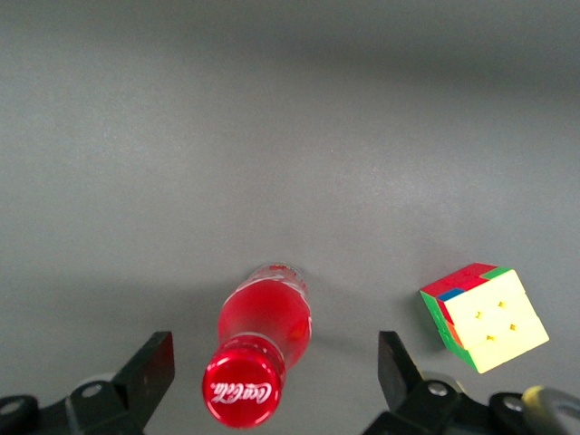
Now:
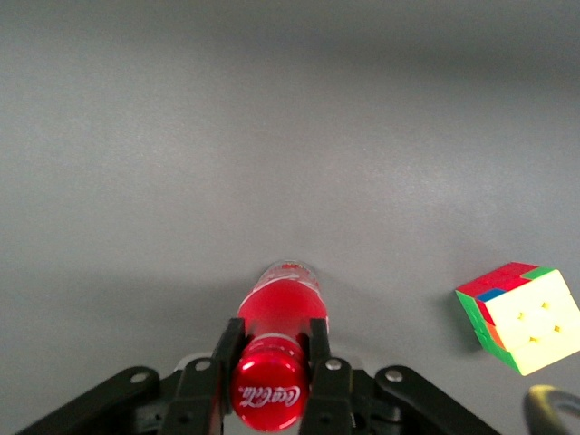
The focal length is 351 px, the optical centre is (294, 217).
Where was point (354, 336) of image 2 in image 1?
[321, 336]
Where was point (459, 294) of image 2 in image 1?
[423, 294]
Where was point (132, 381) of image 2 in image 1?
on the gripper
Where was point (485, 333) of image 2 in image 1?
[446, 333]
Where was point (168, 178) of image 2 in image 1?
[135, 177]
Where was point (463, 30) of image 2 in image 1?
[429, 36]
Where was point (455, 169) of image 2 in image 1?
[420, 172]
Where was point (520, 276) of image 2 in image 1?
[479, 276]
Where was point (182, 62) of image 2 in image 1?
[151, 61]
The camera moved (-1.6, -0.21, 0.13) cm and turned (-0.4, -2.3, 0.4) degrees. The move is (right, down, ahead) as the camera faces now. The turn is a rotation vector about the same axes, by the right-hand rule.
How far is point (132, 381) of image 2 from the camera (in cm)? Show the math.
In image 1: it moves with the camera, so can't triangulate
Estimated depth: about 10.3 cm
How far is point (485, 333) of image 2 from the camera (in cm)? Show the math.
In image 1: (446, 333)
Lens distortion: small
Without the rotation = (446, 333) rotated by (0.4, 2.3, -0.4) degrees = (463, 331)
Parallax in x = 463 - 485 = -22 px
Pixels from centre = 463 - 294 = 169 px
Depth = (focal length * move right - pixels from centre * move ahead) / parallax = (351 * (-1.6) - 169 * 0.13) / (-22) = (-561.6 - 21.97) / (-22) = -583.57 / (-22) = 26.5 cm
